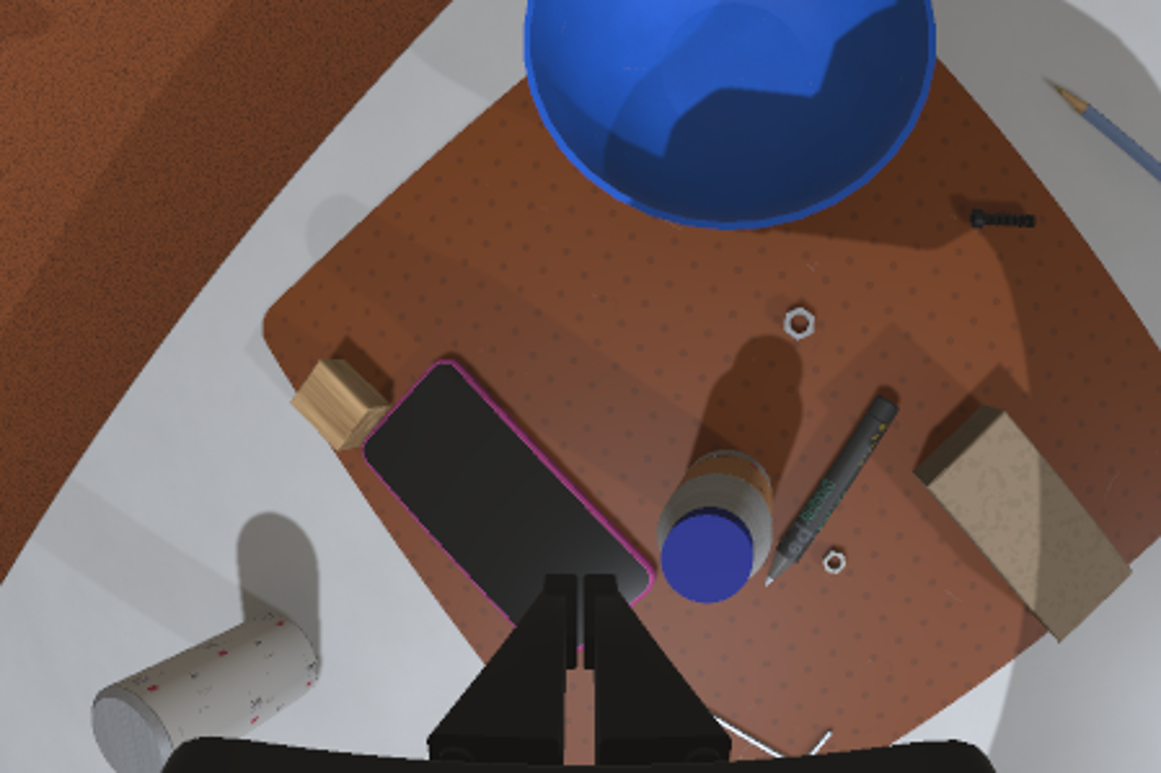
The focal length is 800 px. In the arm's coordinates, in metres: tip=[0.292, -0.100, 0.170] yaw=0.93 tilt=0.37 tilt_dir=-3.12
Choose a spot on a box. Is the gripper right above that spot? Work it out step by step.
Box: at (1025, 520)
Going straight down, the gripper lands at: (681, 460)
Error right in the picture ≈ 0.151 m
Error up in the picture ≈ -0.022 m
Picture right, in the arm's axes = (cos(yaw), sin(yaw)) = (cos(0.93), sin(0.93)) = (0.598, 0.802)
Picture up, in the arm's axes = (-sin(yaw), cos(yaw)) = (-0.802, 0.598)
Move = error right · picture right + error up · picture up = 0.151 · (0.598, 0.802) + (-0.022) · (-0.802, 0.598) = (0.108, 0.108) m
Target = tip + move = (0.292, -0.100) + (0.108, 0.108) = (0.400, 0.008) m
Distance to move = √(0.108² + 0.108²) = 0.153 m
Lined up (within 0.02 m)? 0.153 ≥ 0.02, so no
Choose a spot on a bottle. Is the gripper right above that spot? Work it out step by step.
Bottle: at (714, 536)
Going straight down, the gripper lands at: (681, 460)
Error right in the picture ≈ 0.024 m
Error up in the picture ≈ -0.008 m
Picture right, in the arm's axes = (cos(yaw), sin(yaw)) = (cos(0.93), sin(0.93)) = (0.598, 0.802)
Picture up, in the arm's axes = (-sin(yaw), cos(yaw)) = (-0.802, 0.598)
Move = error right · picture right + error up · picture up = 0.024 · (0.598, 0.802) + (-0.008) · (-0.802, 0.598) = (0.021, 0.014) m
Target = tip + move = (0.292, -0.100) + (0.021, 0.014) = (0.313, -0.086) m
Distance to move = √(0.021² + 0.014²) = 0.025 m
Lined up (within 0.02 m)? 0.025 ≥ 0.02, so no
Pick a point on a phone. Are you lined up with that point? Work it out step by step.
Phone: at (495, 495)
Going straight down, the gripper lands at: (681, 460)
Error right in the picture ≈ -0.088 m
Error up in the picture ≈ -0.019 m
Picture right, in the arm's axes = (cos(yaw), sin(yaw)) = (cos(0.93), sin(0.93)) = (0.598, 0.802)
Picture up, in the arm's axes = (-sin(yaw), cos(yaw)) = (-0.802, 0.598)
Move = error right · picture right + error up · picture up = -0.088 · (0.598, 0.802) + (-0.019) · (-0.802, 0.598) = (-0.037, -0.082) m
Target = tip + move = (0.292, -0.100) + (-0.037, -0.082) = (0.255, -0.182) m
Distance to move = √((-0.037)² + (-0.082)²) = 0.090 m
Lined up (within 0.02 m)? 0.090 ≥ 0.02, so no
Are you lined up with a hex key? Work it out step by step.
Hex key: at (764, 743)
Going straight down, the gripper lands at: (681, 460)
Error right in the picture ≈ 0.044 m
Error up in the picture ≈ -0.143 m
Picture right, in the arm's axes = (cos(yaw), sin(yaw)) = (cos(0.93), sin(0.93)) = (0.598, 0.802)
Picture up, in the arm's axes = (-sin(yaw), cos(yaw)) = (-0.802, 0.598)
Move = error right · picture right + error up · picture up = 0.044 · (0.598, 0.802) + (-0.143) · (-0.802, 0.598) = (0.141, -0.050) m
Target = tip + move = (0.292, -0.100) + (0.141, -0.050) = (0.433, -0.150) m
Distance to move = √(0.141² + (-0.050)²) = 0.150 m
Lined up (within 0.02 m)? 0.150 ≥ 0.02, so no
